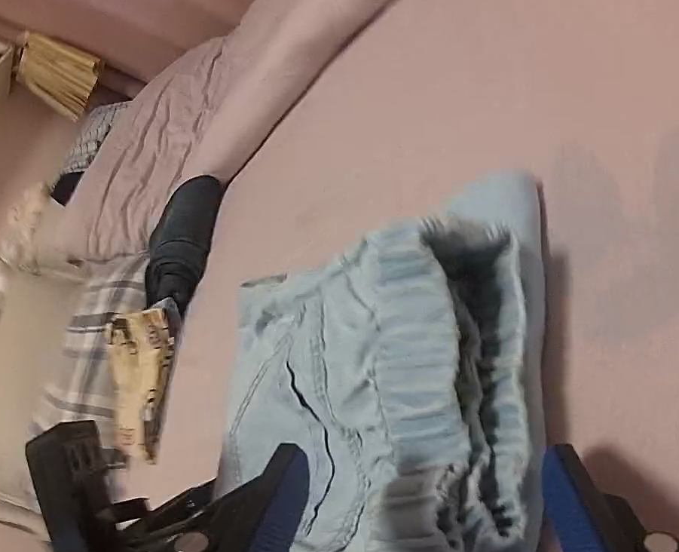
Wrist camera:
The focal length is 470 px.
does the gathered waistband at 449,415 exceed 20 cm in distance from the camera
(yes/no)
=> no
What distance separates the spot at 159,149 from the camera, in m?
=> 1.106 m
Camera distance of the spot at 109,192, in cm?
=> 107.9 cm
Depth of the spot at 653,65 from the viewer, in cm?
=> 14.5 cm
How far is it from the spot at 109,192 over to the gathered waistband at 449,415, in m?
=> 1.171 m
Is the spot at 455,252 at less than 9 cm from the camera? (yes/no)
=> no
